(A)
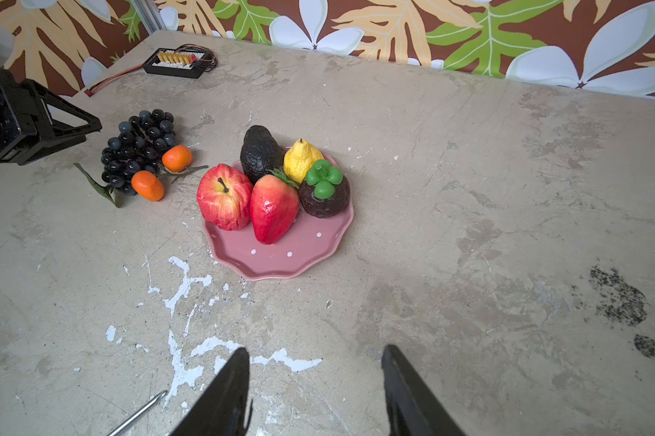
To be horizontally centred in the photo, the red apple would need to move right.
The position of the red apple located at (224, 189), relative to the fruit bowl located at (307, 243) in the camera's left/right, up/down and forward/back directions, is 9 centimeters to the left, 6 centimeters up and 3 centimeters back.
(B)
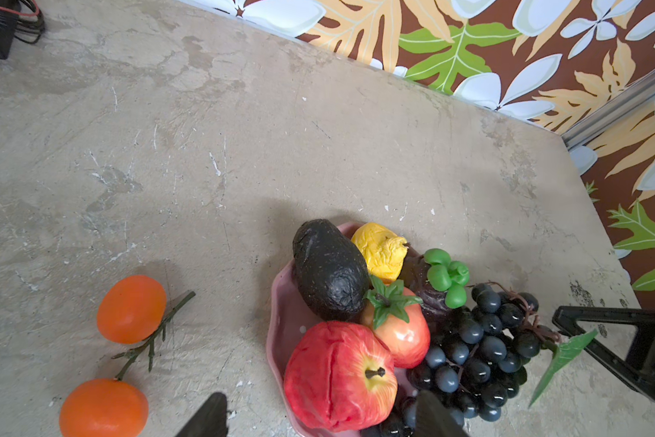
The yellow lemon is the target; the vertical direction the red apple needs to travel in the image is up.
